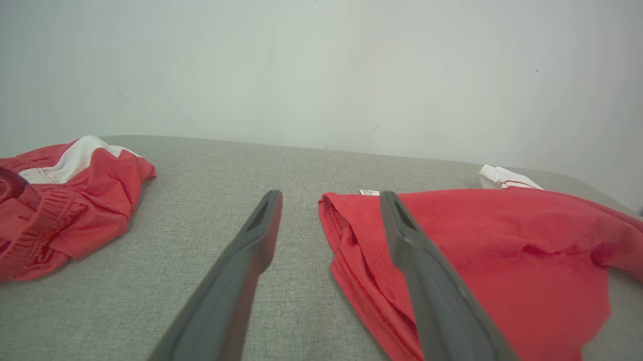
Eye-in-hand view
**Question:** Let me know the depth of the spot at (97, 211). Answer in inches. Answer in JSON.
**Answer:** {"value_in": 7.7}

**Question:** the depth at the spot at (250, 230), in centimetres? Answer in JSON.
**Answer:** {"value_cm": 8.4}

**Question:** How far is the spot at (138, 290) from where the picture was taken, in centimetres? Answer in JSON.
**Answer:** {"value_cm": 17.9}

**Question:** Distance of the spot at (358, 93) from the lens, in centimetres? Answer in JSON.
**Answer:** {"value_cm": 58.1}

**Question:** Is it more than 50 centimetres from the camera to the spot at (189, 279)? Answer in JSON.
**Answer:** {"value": false}

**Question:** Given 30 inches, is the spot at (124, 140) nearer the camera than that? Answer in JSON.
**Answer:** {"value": true}

